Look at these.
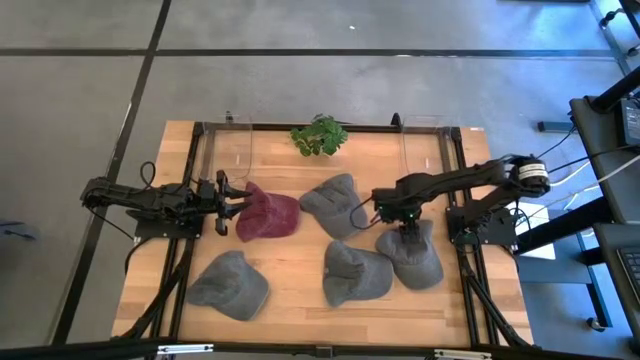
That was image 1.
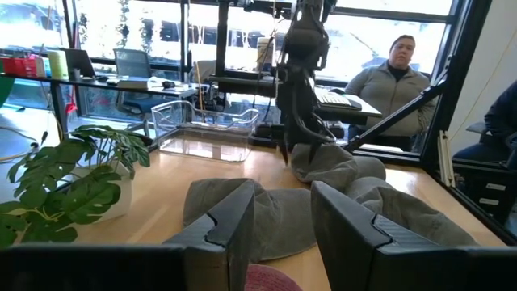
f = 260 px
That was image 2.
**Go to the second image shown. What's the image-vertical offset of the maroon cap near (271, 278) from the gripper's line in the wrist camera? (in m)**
0.157 down

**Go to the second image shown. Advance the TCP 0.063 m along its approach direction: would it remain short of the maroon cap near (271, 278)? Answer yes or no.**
Yes

